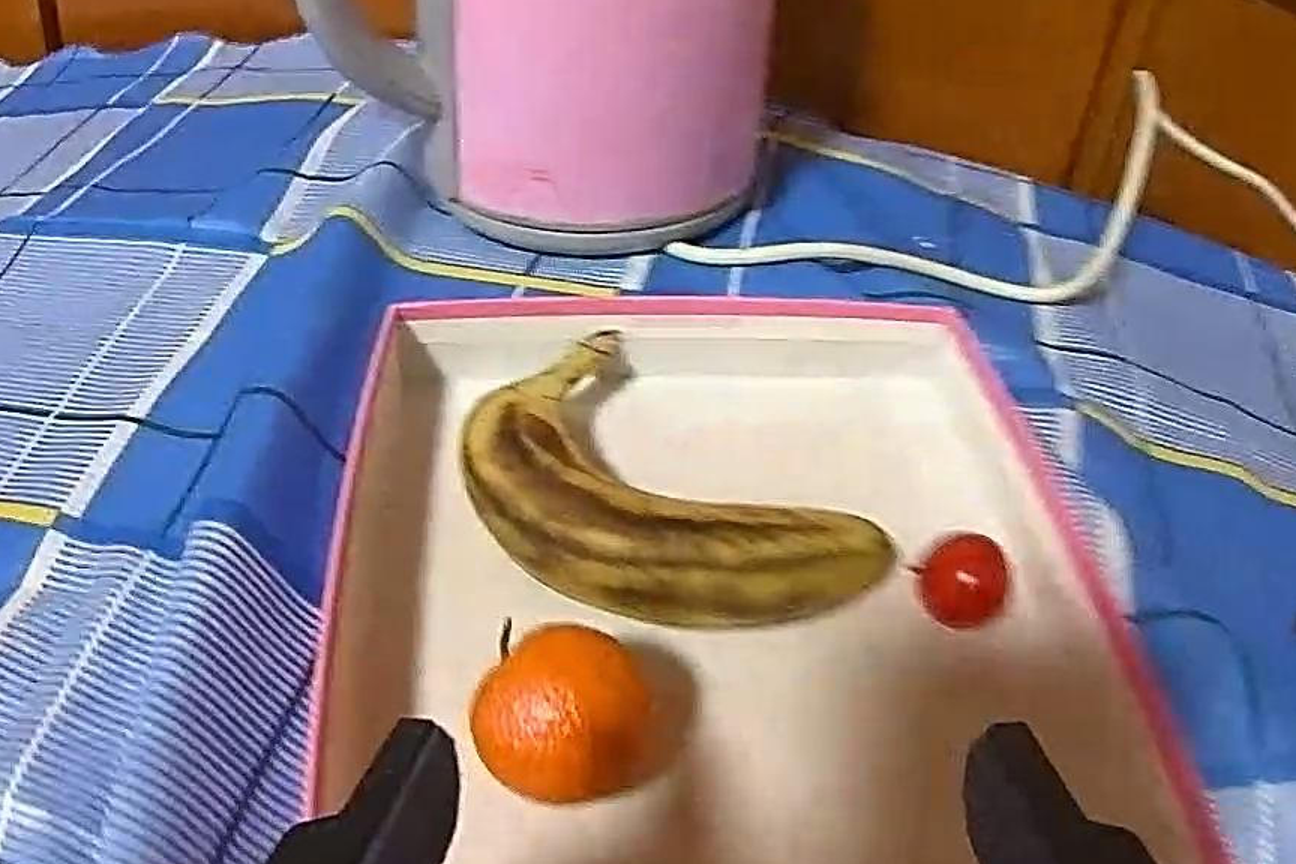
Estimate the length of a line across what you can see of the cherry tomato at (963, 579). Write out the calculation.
True span: about 2.5 cm
Opposite edges: (963, 533), (963, 629)
Span in pixels = 629 - 533 = 96 px
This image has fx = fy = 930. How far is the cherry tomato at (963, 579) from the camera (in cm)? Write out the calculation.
Distance from the camera = focal length * true span / span in pixels = 930 * 2.5 / 96 = 24.2 cm
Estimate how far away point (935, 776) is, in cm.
20.9
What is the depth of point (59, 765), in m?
0.175
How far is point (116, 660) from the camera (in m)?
0.202
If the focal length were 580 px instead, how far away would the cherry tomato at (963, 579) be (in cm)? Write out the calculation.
Distance from the camera = focal length * true span / span in pixels = 580 * 2.5 / 96 = 15.1 cm
